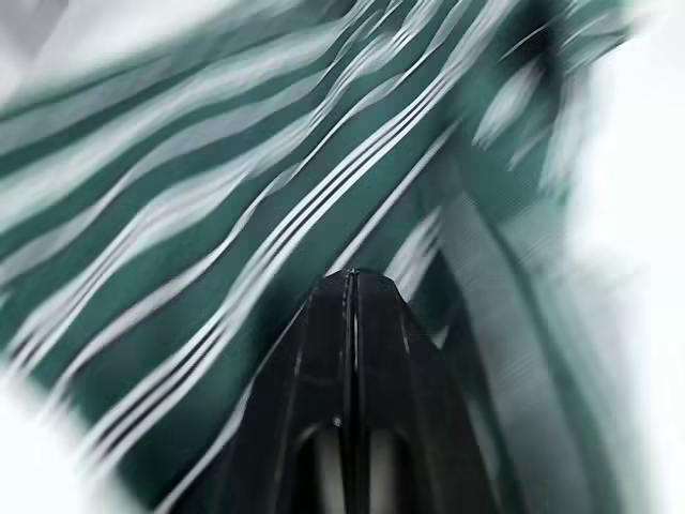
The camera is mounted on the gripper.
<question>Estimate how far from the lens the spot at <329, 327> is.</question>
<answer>Approximately 0.064 meters.</answer>
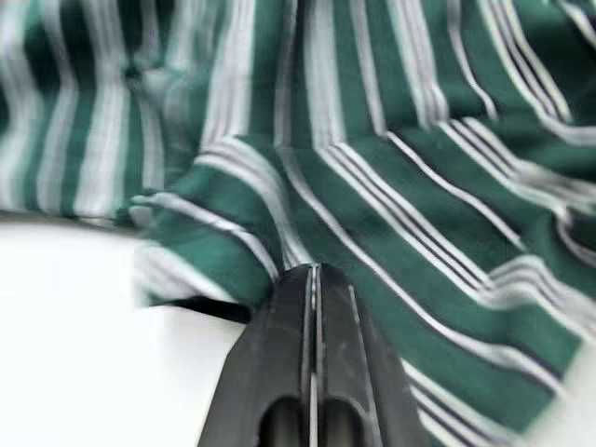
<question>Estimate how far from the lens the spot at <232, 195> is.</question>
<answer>Approximately 0.087 meters.</answer>
